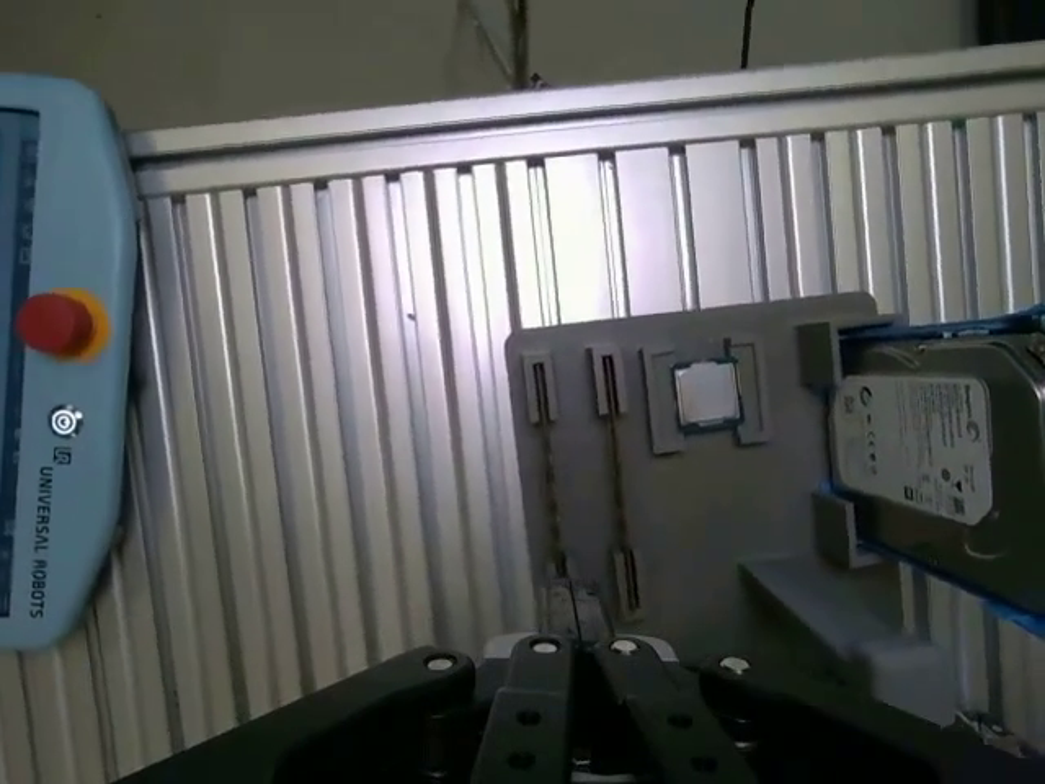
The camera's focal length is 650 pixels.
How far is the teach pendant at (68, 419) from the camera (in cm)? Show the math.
Physical size ≈ 28.2 cm
Endpoints: (68, 80), (68, 631)
Apparent size = 631 − 80 = 551 px
Depth = focal length × physical size ÷ apparent size = 650 × 28.2 ÷ 551 = 33.3 cm
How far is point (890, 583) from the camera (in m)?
0.363
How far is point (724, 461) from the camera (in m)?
0.355
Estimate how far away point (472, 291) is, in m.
0.358
